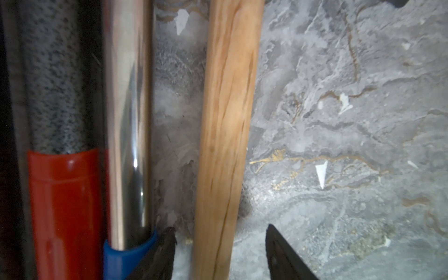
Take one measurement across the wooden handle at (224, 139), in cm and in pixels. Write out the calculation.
Actual size ≈ 2.3 cm
Endpoints: (200, 136), (247, 142)
Apparent size = √((247 - 200)² + (142 - 136)²) = 47 px
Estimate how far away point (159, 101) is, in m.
0.090
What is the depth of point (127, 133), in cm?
6.7
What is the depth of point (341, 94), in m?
0.108
